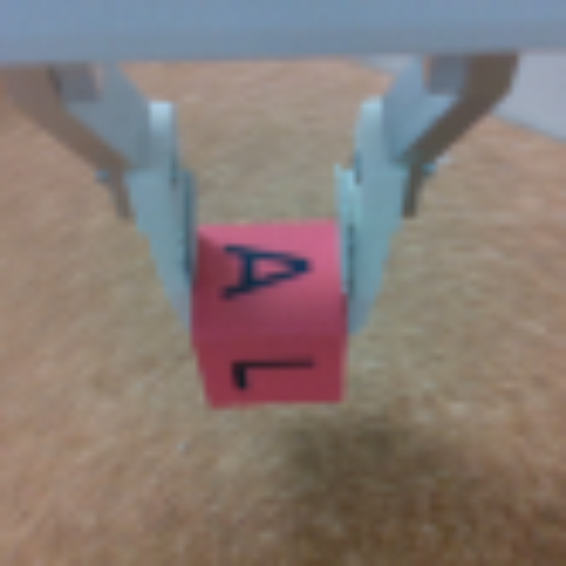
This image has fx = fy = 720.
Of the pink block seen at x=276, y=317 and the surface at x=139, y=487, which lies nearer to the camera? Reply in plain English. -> The pink block seen at x=276, y=317 and the surface at x=139, y=487 differ in depth, and the closer of them is the pink block seen at x=276, y=317.
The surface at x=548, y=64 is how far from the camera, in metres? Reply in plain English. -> From the viewpoint of this photo, the surface at x=548, y=64 is 0.332 metres away.
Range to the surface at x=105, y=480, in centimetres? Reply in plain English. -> Measured from the camera, the surface at x=105, y=480 is 23.7 centimetres away.
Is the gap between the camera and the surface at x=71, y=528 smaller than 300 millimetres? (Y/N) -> Y
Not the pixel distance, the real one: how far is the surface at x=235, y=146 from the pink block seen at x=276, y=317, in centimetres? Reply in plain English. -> From the surface at x=235, y=146 to the pink block seen at x=276, y=317 it is 19.0 centimetres.
